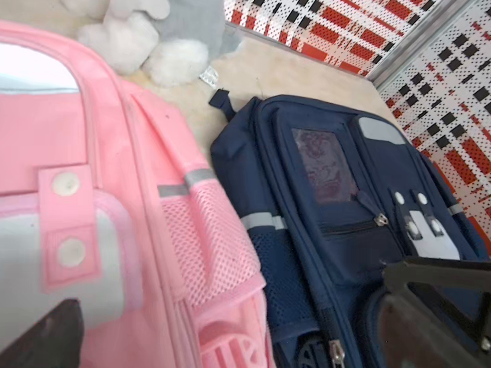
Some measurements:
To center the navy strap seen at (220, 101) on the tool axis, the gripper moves 6 millimeters left and 31 millimeters down.
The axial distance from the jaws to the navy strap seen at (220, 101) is 260 millimeters.
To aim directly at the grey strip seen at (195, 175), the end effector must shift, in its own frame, down.
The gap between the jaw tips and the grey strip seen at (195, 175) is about 132 millimeters.
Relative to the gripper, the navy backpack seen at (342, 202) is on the right.
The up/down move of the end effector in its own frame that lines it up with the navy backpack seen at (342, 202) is 106 millimeters down.
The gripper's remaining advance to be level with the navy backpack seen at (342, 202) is 188 millimeters.
